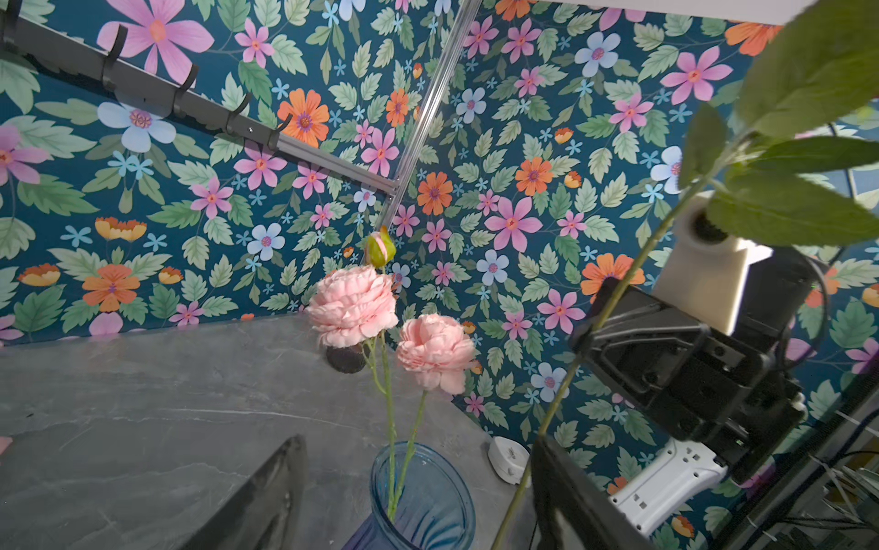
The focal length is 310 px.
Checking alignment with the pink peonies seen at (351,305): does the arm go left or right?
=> left
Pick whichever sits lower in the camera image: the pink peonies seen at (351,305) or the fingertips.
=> the fingertips
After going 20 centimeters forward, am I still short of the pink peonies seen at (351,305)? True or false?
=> false
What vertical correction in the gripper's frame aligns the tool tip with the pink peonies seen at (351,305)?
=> 3.7 centimeters down
